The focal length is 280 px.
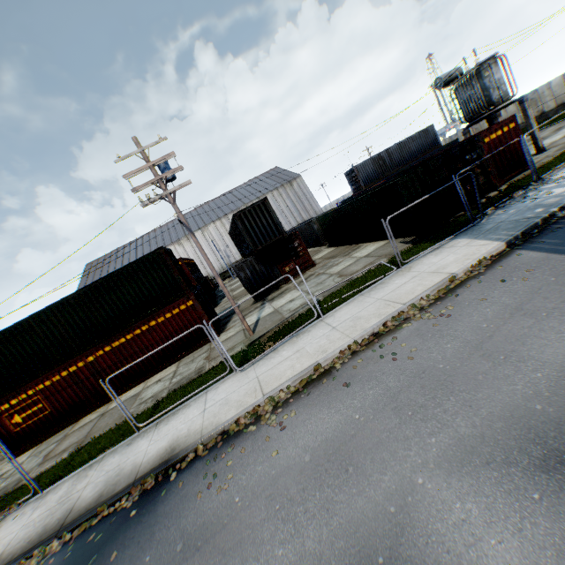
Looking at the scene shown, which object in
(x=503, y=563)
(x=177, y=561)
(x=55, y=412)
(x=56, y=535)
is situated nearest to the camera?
(x=503, y=563)

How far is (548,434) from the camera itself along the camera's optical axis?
356 cm

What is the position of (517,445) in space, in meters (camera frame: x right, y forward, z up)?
(3.02, 3.63, -2.09)

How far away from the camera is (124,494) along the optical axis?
6.91 m

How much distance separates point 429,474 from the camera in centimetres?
385

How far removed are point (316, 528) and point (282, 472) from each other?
131cm

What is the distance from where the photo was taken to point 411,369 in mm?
5930

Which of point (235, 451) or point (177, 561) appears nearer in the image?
point (177, 561)

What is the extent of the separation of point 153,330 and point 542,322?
16007 mm

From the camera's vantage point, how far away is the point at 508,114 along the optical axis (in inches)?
1387

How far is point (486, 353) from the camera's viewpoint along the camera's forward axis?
5285mm

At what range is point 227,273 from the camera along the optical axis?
177 feet

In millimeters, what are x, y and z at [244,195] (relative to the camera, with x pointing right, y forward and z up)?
(-7936, 59750, 18392)

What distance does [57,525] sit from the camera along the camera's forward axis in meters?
6.95

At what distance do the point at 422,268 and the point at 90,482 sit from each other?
12431mm

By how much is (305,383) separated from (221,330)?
11090 millimetres

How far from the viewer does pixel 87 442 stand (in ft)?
37.3

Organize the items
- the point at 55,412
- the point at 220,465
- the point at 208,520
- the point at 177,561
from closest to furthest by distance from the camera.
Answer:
the point at 177,561 → the point at 208,520 → the point at 220,465 → the point at 55,412

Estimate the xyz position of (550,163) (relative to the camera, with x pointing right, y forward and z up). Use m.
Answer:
(13.54, 14.28, 6.00)

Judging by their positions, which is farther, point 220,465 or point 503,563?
point 220,465

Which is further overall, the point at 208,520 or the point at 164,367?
the point at 164,367

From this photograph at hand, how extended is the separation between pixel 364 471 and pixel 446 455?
122 centimetres

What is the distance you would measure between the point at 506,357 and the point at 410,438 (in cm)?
228
